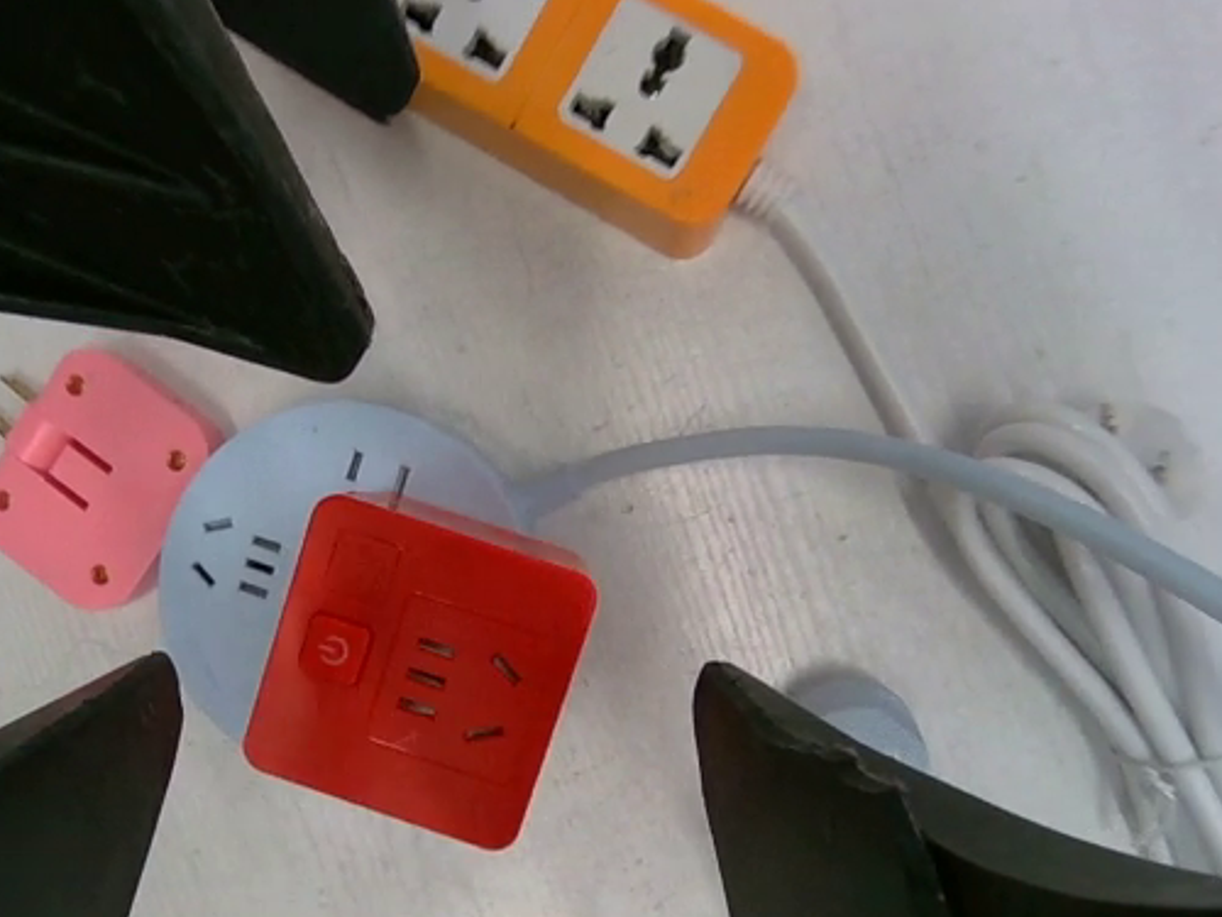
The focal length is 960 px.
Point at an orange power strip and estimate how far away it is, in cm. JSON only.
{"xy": [629, 94], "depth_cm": 23.1}
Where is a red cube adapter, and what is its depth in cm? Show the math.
Pixel: (433, 627)
Edge pixels: (281, 617), (562, 711)
Apparent size = sqrt((562 - 281)^2 + (711 - 617)^2) = 296 px
True size ≈ 5.8 cm
Depth = focal length * true size / apparent size = 960 * 5.8 / 296 = 18.8 cm
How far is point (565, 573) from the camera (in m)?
0.19
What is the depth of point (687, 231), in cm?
23.7
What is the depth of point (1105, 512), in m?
0.23
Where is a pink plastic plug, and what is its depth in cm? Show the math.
Pixel: (101, 456)
Edge pixels: (21, 566), (144, 374)
Apparent size = sqrt((144 - 21)^2 + (566 - 374)^2) = 228 px
True size ≈ 6.6 cm
Depth = focal length * true size / apparent size = 960 * 6.6 / 228 = 27.8 cm
